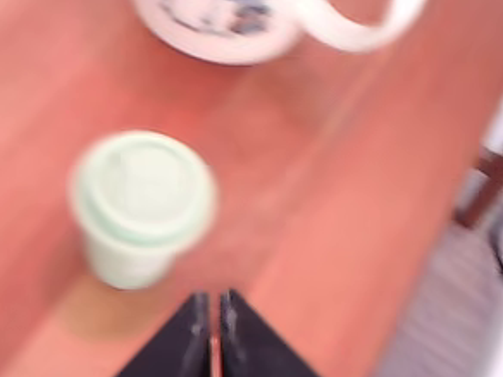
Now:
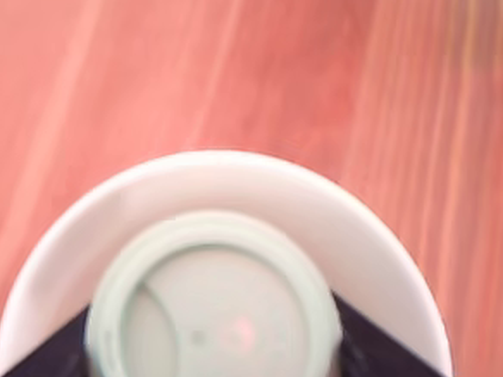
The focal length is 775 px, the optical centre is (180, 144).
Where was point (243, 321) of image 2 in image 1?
moved
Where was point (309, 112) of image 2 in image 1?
out of view
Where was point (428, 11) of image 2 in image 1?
out of view
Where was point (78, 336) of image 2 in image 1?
on the gripper
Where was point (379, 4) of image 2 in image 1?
out of view
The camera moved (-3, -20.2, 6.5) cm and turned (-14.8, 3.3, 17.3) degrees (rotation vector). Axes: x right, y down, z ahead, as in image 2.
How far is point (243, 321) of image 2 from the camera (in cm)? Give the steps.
In image 1: it moved, so can't triangulate
Depth by eye ≈ 10.5 cm
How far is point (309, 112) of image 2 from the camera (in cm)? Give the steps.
In image 1: out of view, so can't triangulate
Depth by eye ≈ 24.7 cm
